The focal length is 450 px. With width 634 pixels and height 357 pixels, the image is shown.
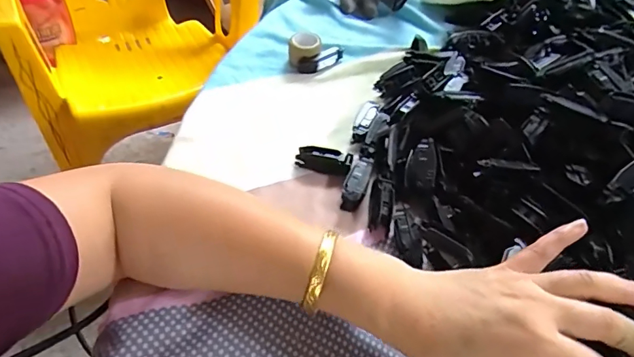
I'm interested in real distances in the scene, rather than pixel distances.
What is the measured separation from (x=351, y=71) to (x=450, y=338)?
12.76 inches

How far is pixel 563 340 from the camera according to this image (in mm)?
226

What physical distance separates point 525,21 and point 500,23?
3.0 centimetres

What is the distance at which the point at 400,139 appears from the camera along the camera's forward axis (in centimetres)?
38.8

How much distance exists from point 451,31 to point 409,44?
0.075m

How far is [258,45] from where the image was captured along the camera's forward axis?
51.8cm

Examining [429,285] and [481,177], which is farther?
[481,177]

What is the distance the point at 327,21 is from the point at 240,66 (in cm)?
14.0

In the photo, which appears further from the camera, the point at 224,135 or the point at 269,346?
the point at 224,135

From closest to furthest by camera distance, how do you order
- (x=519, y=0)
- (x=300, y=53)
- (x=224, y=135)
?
(x=224, y=135) → (x=300, y=53) → (x=519, y=0)

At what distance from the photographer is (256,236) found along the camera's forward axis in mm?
281

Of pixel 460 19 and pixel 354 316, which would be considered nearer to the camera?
pixel 354 316

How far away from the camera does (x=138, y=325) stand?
292 mm

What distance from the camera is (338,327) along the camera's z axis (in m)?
0.303

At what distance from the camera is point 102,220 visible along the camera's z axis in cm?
29.4

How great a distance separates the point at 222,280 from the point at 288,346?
62 mm

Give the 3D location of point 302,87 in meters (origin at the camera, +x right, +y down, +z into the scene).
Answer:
(-0.015, -0.095, 0.472)

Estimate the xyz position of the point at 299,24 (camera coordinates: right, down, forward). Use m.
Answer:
(-0.022, -0.191, 0.557)

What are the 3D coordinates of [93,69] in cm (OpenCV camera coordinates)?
(-68.3, -33.2, 136.4)

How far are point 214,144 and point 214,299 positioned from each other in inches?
6.64

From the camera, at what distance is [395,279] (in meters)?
0.262

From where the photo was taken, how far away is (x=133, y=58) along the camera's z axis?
129.2 centimetres

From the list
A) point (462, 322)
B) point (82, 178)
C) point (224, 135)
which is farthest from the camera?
point (224, 135)
